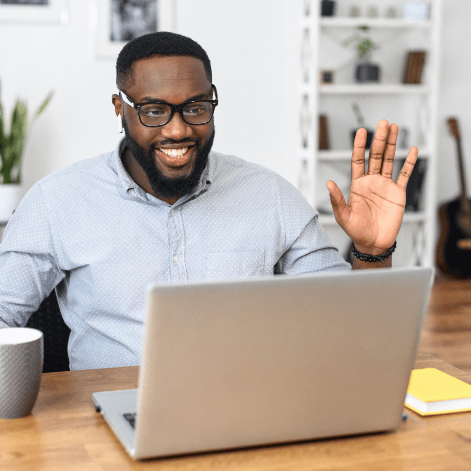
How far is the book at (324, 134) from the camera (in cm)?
414.1
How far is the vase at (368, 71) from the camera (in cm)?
414.1
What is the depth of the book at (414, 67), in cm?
418.8
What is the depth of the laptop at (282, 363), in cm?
74.1
